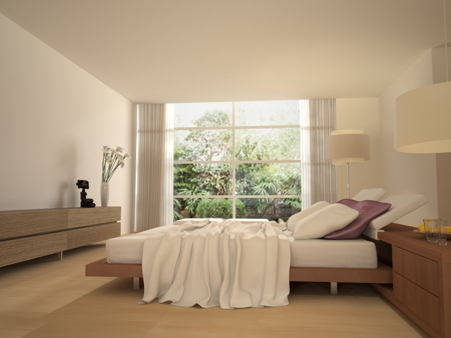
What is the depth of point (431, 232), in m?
2.428
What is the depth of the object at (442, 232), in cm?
233.0
